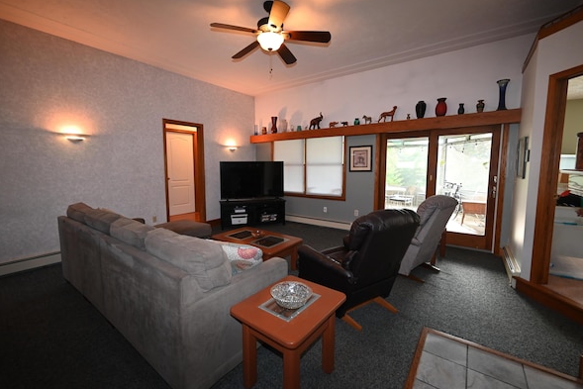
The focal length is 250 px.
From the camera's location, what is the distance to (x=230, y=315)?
1.57 meters

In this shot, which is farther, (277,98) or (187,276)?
(277,98)

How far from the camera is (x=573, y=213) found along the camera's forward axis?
3.10 meters

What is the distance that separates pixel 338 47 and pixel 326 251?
3.15 meters

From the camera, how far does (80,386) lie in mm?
1558

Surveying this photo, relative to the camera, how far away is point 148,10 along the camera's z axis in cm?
278

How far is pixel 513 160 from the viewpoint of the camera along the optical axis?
3.77 metres

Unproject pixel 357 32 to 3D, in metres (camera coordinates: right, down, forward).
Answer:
(0.91, -2.26, 3.42)

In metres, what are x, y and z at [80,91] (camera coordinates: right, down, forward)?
(-3.10, -1.51, 3.47)

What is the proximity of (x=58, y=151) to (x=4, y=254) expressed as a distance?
1446 mm

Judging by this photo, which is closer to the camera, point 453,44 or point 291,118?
point 453,44

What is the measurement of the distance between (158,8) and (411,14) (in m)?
3.01

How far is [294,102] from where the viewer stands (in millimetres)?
5832

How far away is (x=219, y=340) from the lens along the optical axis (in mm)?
1528

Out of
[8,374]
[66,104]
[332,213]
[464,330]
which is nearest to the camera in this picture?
[8,374]

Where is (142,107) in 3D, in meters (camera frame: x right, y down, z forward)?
(-2.63, -1.53, 4.20)

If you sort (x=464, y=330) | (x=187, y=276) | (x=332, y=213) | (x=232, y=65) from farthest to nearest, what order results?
(x=332, y=213), (x=232, y=65), (x=464, y=330), (x=187, y=276)

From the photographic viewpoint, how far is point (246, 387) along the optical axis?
5.15 feet

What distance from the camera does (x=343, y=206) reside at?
211 inches

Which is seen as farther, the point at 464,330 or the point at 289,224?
the point at 289,224

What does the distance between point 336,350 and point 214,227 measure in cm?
422

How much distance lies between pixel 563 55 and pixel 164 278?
153 inches

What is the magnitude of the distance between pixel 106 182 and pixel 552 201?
226 inches
